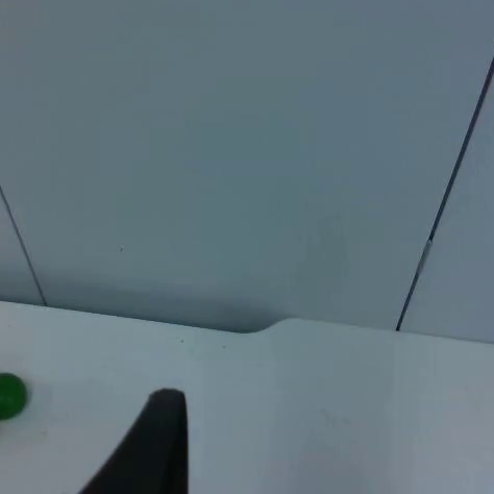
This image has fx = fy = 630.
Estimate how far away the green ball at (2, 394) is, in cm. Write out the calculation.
Physical size ≈ 4.2 cm
Edges: (2, 373), (2, 419)
Apparent size = 419 - 373 = 46 px
Distance = focal length * physical size / apparent size = 630 * 4.2 / 46 = 57.5 cm
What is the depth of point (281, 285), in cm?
65.2
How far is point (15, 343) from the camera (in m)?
0.68
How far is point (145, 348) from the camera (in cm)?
67.2
